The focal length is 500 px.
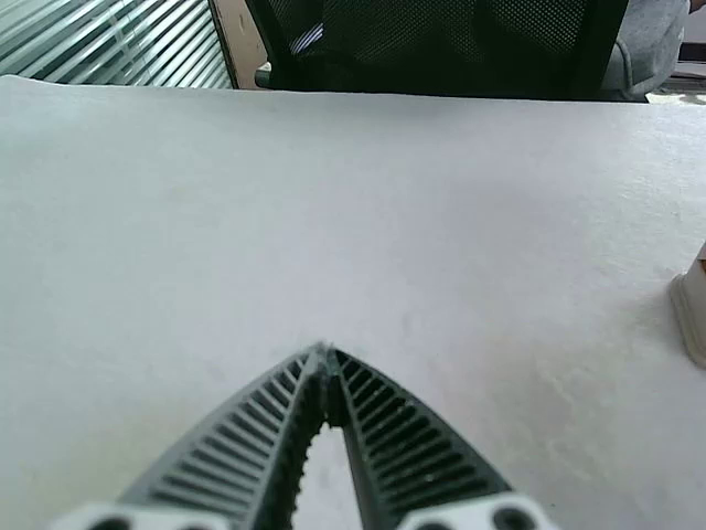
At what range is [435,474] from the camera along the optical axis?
0.298 feet

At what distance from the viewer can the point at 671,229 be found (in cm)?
28.5

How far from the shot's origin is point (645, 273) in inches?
10.39

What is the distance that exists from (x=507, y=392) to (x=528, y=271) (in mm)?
72

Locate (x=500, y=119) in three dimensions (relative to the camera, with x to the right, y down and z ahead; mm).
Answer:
(111, -97, 351)

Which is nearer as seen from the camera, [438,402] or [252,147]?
[438,402]

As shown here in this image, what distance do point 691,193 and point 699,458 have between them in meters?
0.170

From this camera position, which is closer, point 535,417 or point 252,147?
point 535,417

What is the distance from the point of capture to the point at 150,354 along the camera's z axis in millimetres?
247

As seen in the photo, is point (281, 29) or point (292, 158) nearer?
point (292, 158)

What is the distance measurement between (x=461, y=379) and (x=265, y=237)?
0.136 m

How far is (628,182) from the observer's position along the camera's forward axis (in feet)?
1.012

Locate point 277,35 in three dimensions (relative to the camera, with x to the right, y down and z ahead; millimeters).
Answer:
(-80, -279, 630)

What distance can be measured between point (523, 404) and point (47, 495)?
20.4 centimetres

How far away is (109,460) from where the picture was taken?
21.5 cm

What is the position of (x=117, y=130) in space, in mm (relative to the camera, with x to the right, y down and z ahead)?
(-162, -93, 364)

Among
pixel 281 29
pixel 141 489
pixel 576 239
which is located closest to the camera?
pixel 141 489

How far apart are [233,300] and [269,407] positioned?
0.162 metres

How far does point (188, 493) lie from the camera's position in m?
0.086

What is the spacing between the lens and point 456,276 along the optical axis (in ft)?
0.879

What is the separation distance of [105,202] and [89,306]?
80 mm

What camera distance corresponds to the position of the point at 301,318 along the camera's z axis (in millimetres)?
256

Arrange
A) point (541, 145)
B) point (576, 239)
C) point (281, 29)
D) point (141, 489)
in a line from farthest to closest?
point (281, 29), point (541, 145), point (576, 239), point (141, 489)
